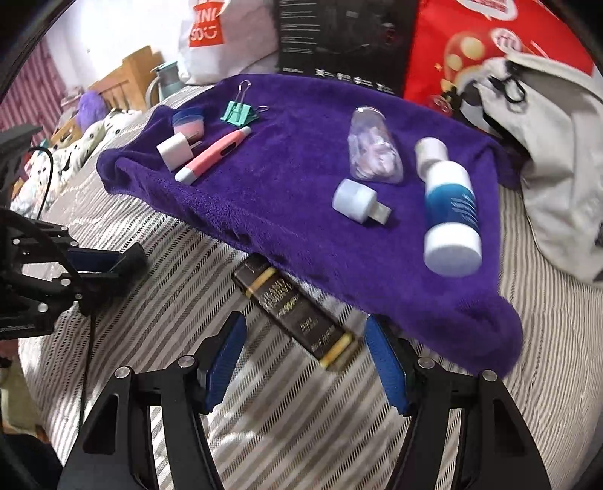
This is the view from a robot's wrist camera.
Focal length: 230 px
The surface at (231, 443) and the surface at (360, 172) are 195 mm apart.
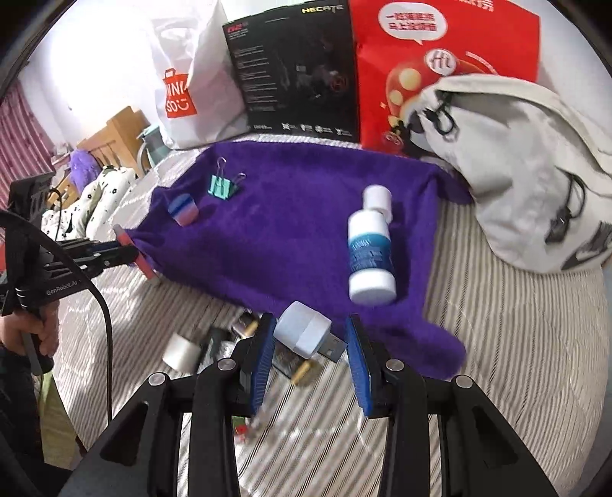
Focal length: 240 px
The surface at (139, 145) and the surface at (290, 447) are 1033 mm apart.
